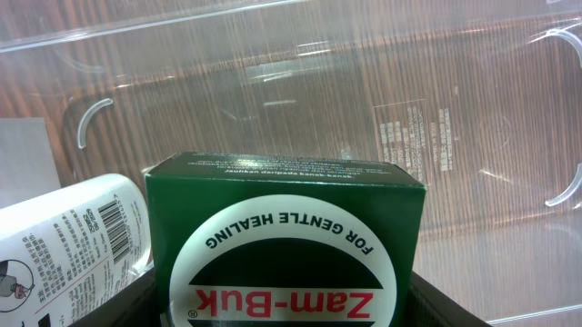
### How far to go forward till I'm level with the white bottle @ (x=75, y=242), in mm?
~15 millimetres

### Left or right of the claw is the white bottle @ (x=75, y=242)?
Left

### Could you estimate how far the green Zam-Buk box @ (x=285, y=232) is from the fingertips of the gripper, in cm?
~3.2 centimetres

